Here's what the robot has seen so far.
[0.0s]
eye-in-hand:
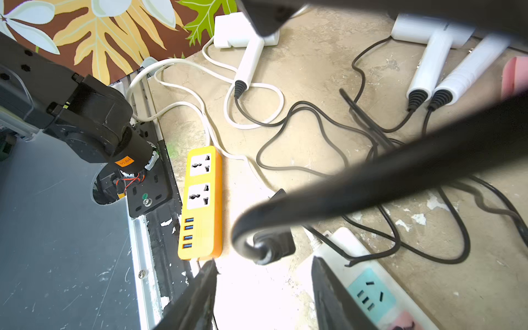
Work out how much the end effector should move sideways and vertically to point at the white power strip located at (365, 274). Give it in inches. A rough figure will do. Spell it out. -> right by four inches, then down by four inches
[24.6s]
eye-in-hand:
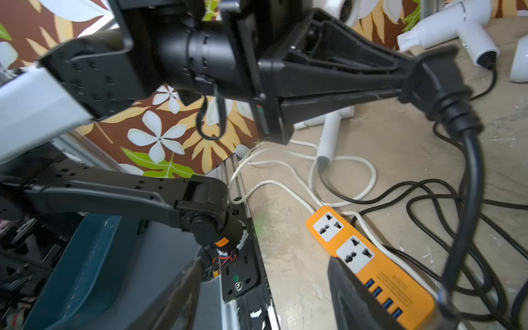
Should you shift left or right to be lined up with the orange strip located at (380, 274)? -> right
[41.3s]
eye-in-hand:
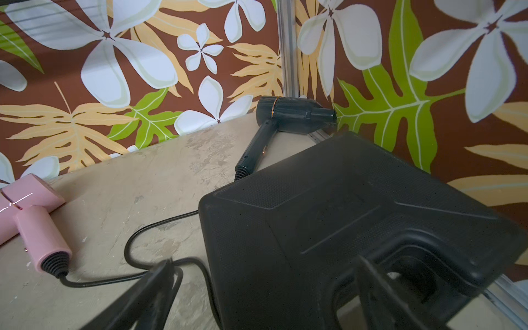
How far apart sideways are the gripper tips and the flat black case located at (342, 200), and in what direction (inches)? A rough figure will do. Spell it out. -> right by three inches
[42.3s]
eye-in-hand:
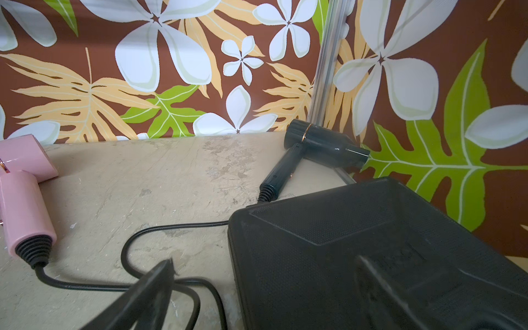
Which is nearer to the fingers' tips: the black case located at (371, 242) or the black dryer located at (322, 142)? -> the black case
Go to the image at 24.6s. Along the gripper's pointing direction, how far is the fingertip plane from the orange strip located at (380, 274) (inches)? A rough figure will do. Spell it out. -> three inches
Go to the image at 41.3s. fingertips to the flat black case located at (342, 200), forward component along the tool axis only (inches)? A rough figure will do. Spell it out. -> three inches
